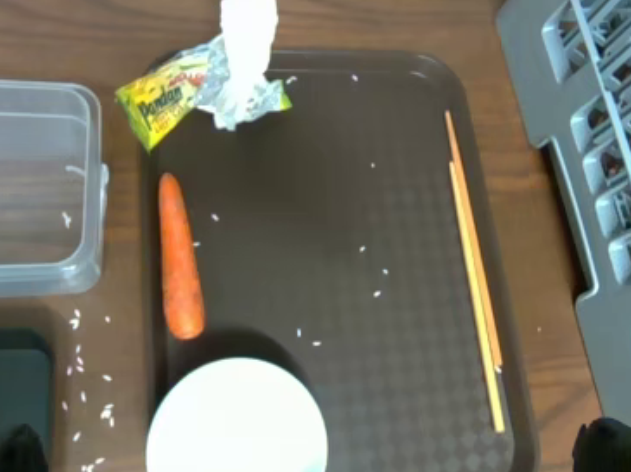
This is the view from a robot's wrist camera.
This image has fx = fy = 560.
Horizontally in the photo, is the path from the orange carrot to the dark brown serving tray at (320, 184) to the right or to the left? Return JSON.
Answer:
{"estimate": "right"}
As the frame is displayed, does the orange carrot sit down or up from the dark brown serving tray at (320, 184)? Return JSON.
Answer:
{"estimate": "down"}
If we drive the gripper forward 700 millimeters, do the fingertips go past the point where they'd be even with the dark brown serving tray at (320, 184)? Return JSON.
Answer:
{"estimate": true}
